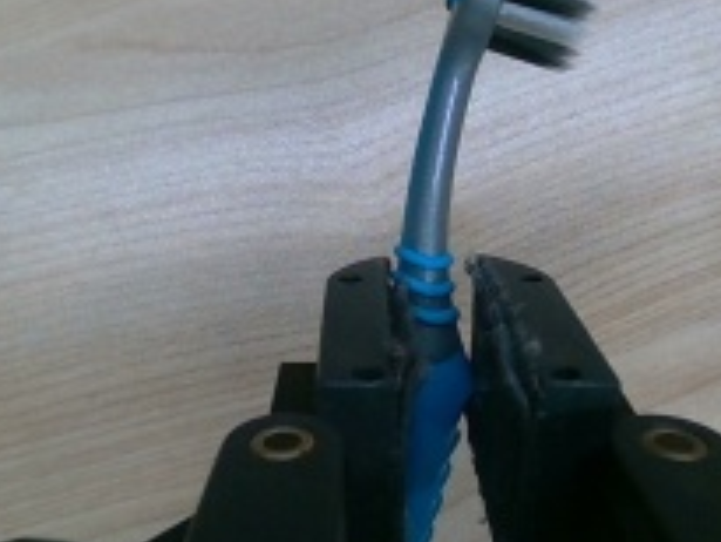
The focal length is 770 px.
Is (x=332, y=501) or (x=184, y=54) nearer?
(x=332, y=501)

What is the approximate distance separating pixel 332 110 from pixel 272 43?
0.065ft

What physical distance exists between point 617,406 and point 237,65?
11.5 centimetres

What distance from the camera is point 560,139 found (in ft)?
0.52

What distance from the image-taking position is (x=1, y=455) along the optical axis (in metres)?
0.14

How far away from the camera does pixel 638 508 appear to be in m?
0.07

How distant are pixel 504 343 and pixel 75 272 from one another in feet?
0.32

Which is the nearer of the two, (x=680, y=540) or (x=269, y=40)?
(x=680, y=540)

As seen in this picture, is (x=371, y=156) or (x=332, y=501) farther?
(x=371, y=156)

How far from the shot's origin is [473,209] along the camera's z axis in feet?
0.51

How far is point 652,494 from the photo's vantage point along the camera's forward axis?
0.07 metres

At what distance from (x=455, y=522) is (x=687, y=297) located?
6.5cm

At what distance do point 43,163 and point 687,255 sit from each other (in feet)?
0.44

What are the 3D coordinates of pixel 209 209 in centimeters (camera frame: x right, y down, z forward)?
(-3.1, -1.3, 15.5)

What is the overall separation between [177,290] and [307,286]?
0.085 feet

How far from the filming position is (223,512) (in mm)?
62

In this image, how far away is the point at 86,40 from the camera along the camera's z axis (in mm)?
162

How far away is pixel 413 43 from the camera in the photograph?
163mm

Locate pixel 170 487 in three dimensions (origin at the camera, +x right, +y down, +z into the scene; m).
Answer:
(-0.036, 0.041, 0.145)

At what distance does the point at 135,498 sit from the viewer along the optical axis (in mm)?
144

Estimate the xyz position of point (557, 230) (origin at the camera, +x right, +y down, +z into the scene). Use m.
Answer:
(0.040, -0.008, 0.156)
